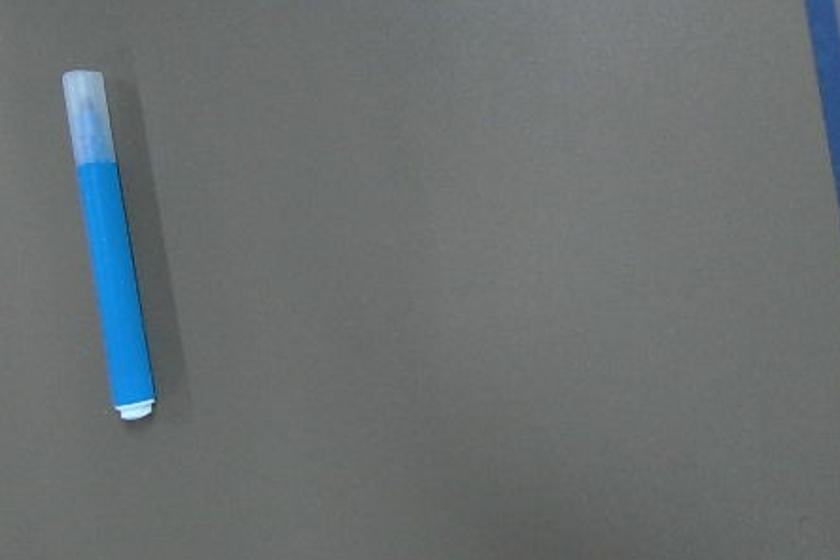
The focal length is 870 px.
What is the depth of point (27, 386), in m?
0.346
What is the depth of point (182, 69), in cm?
33.8
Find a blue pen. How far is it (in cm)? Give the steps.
Pixel: (133, 390)
Opposite edges: (82, 71), (137, 419)
Span in the image = sqrt((137 - 82)^2 + (419 - 71)^2) = 352 px
True span: about 13.4 cm
Depth = focal length * true span / span in the image = 870 * 13.4 / 352 = 33.1 cm
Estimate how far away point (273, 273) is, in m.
0.333
